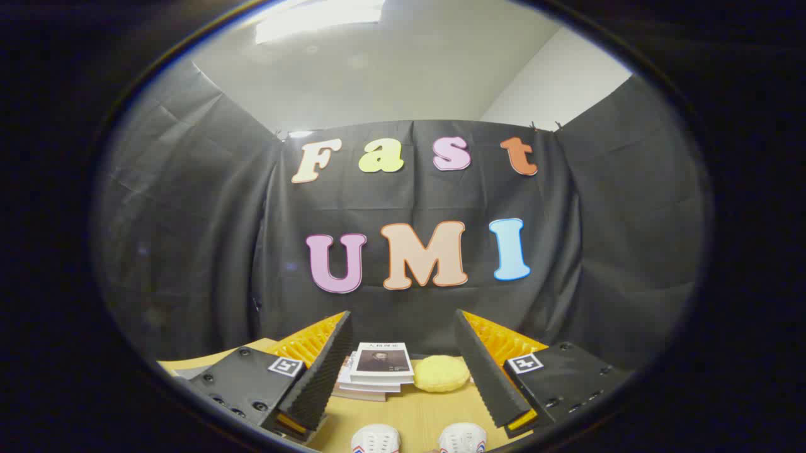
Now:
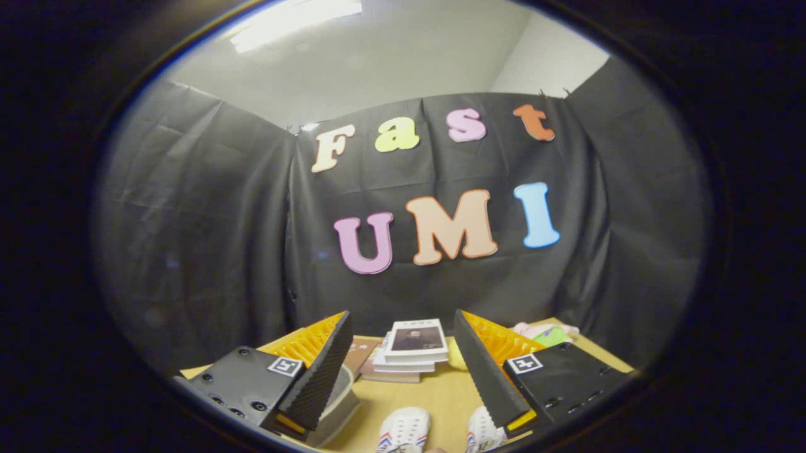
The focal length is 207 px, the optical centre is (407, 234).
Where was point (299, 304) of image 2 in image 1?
[263, 314]
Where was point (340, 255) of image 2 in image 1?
[309, 271]
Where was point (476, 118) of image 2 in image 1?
[462, 148]
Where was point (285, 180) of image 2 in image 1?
[264, 186]
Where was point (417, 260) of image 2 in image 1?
[386, 285]
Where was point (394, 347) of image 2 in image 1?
[359, 367]
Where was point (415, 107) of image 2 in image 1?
[404, 130]
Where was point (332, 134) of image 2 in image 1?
[318, 146]
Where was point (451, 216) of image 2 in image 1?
[424, 245]
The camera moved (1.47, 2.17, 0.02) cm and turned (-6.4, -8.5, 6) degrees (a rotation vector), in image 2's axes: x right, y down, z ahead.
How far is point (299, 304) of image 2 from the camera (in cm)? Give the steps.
In image 1: (263, 314)
Lens distortion: too large to triangulate
Estimated depth ≈ 95.8 cm
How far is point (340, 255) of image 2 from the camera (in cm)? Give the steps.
In image 1: (309, 271)
Lens distortion: too large to triangulate
Estimated depth ≈ 97.9 cm
